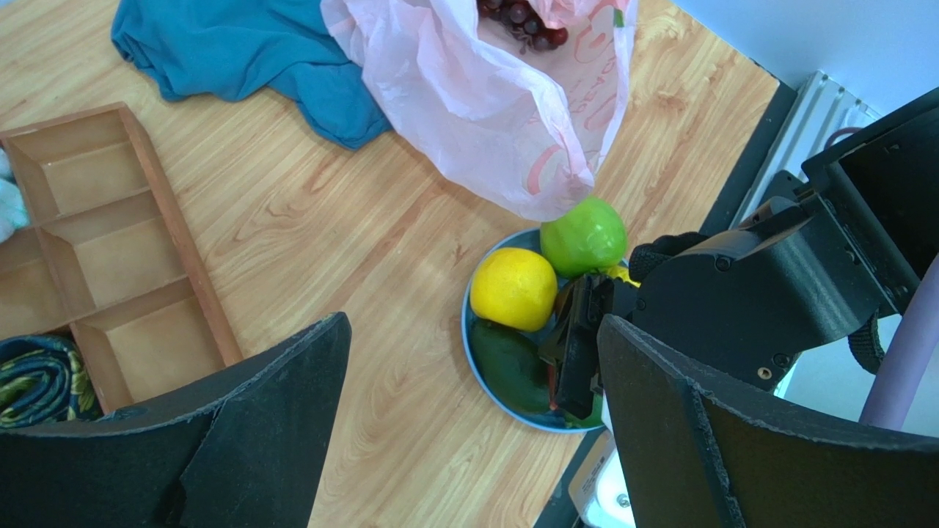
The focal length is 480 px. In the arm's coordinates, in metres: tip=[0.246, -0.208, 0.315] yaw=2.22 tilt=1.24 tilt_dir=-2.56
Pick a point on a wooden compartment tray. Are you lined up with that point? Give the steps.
Wooden compartment tray: at (106, 281)
Spot straight below the gripper: (412, 404)
Gap right in the image ≈ -0.268 m
Gap up in the image ≈ 0.095 m
Image right, in the arm's axes = (cos(yaw), sin(yaw)) = (cos(2.22), sin(2.22)) = (-0.605, 0.797)
Image up, in the arm's axes = (-sin(yaw), cos(yaw)) = (-0.797, -0.605)
Move = gap right × image right + gap up × image up = -0.268 × (-0.605, 0.797) + 0.095 × (-0.797, -0.605) = (0.086, -0.271) m
New position = tip + move = (0.246, -0.208) + (0.086, -0.271) = (0.332, -0.479) m
Length of the move = √(0.086² + (-0.271)²) = 0.284 m
Lined up (within 0.02 m)? 0.284 ≥ 0.02, so no
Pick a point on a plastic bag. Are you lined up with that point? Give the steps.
Plastic bag: at (510, 114)
Spot straight below the gripper: (412, 404)
Gap right in the image ≈ 0.051 m
Gap up in the image ≈ 0.194 m
Image right, in the arm's axes = (cos(yaw), sin(yaw)) = (cos(2.22), sin(2.22)) = (-0.605, 0.797)
Image up, in the arm's axes = (-sin(yaw), cos(yaw)) = (-0.797, -0.605)
Move = gap right × image right + gap up × image up = 0.051 × (-0.605, 0.797) + 0.194 × (-0.797, -0.605) = (-0.185, -0.077) m
New position = tip + move = (0.246, -0.208) + (-0.185, -0.077) = (0.061, -0.285) m
Length of the move = √((-0.185)² + (-0.077)²) = 0.200 m
Lined up (within 0.02 m)? 0.200 ≥ 0.02, so no
